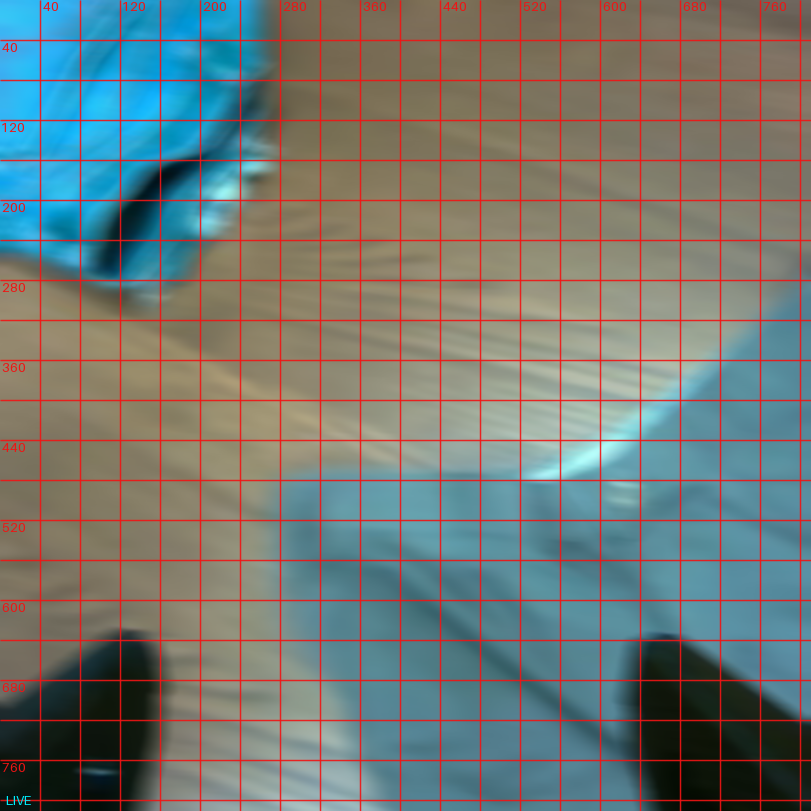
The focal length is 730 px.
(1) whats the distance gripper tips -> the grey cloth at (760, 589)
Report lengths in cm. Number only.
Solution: 37.0
